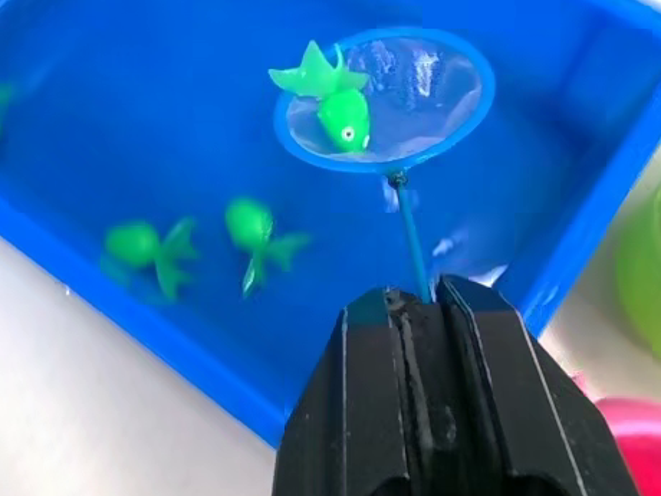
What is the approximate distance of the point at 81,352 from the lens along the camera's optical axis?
23.1 cm

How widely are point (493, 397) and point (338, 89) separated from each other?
6.05 inches

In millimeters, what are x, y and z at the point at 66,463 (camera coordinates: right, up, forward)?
(-102, -83, 221)

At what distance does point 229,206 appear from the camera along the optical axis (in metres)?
0.228

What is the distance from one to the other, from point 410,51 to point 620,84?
0.078 m

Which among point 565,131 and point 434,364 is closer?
point 434,364

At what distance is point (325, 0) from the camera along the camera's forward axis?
257 mm

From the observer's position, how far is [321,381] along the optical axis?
0.067 m

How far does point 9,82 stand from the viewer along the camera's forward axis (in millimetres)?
262

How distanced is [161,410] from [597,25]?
0.214 meters

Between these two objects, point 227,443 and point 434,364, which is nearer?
point 434,364

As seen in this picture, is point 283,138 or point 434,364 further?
point 283,138

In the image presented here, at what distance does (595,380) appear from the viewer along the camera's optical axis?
0.673 ft

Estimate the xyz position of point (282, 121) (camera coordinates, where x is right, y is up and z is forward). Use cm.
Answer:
(-1.6, 4.4, 20.1)

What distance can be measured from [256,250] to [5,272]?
0.110 metres

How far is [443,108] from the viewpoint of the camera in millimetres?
191

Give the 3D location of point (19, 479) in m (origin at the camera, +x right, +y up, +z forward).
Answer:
(-0.120, -0.090, 0.221)

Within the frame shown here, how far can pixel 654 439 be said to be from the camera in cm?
14.1

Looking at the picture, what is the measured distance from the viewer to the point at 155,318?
183 mm

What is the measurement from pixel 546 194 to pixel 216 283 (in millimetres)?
136

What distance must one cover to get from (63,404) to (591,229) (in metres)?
0.205
